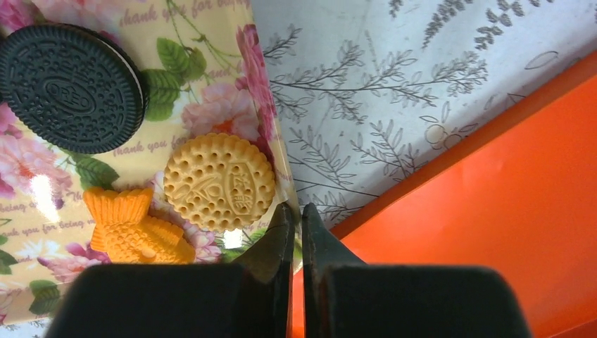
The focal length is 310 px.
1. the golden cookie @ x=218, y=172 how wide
approx. 48 mm
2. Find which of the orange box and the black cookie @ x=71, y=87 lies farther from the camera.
the orange box
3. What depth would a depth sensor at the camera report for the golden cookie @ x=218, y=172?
approx. 130 mm
